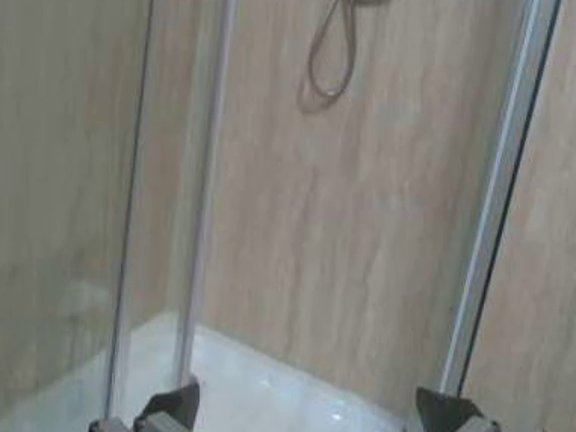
[INFO] depth of the spot at pixel <203, 185>: 65.5 centimeters
[INFO] direct distance the spot at pixel <34, 112>–the spot at pixel <67, 219>: 11.8 centimeters
[INFO] sensor-to-spot at pixel <179, 225> distance: 64.1 centimeters
[INFO] camera range gap the spot at pixel <381, 126> over the spot at pixel <67, 219>: 62.5 centimeters
[INFO] the spot at pixel <343, 174> z-depth: 132.7 centimeters
[INFO] further back: the spot at pixel <284, 6> or the spot at pixel <34, 112>: the spot at pixel <284, 6>
[INFO] line length the spot at pixel <284, 6> to the spot at pixel <179, 225>: 82.5 centimeters
